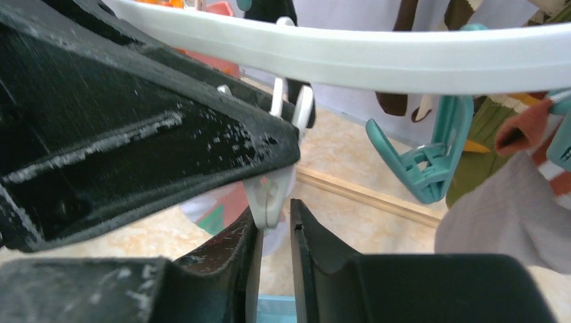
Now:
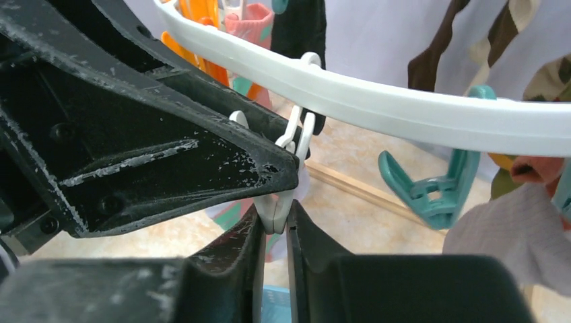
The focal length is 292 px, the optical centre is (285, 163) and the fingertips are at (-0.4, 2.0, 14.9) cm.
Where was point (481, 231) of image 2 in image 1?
[472, 218]
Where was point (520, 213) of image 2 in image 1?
[509, 190]
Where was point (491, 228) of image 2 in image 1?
[482, 212]
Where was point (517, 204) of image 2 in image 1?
[505, 182]
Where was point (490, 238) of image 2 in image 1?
[481, 223]
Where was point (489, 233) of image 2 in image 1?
[480, 217]
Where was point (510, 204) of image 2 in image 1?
[497, 184]
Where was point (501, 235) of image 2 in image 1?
[492, 217]
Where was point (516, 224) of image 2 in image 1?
[505, 203]
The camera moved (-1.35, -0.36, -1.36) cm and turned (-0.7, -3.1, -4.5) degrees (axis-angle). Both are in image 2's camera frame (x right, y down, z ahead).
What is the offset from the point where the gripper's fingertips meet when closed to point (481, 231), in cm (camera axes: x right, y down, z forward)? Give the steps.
In image 1: (472, 218)
Lens distortion: small
With the camera's turn undone = (472, 218) rotated by (0.7, 3.1, 4.5) degrees = (490, 232)
Parallax in x = 490 − 481 = 9 px, too small to triangulate
Depth by eye ≈ 21.4 cm
Right of the camera ≈ 14.6 cm
Down from the camera ≈ 5.1 cm
Offset = (right, down, depth) − fingertips = (14.6, 5.1, 21.4) − (-0.4, 2.0, 14.9) = (15.0, 3.1, 6.5) cm
Between the fingers? no
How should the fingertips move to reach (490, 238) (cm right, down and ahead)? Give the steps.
In image 1: (481, 223)
Lens distortion: small
With the camera's turn undone = (481, 223) rotated by (0.7, 3.1, 4.5) degrees = (499, 238)
Parallax in x = 499 − 490 = 9 px, too small to triangulate
Depth by eye ≈ 21.1 cm
Right of the camera ≈ 15.0 cm
Down from the camera ≈ 5.5 cm
Offset = (right, down, depth) − fingertips = (15.0, 5.5, 21.1) − (-0.4, 2.0, 14.9) = (15.4, 3.5, 6.2) cm
Between the fingers? no
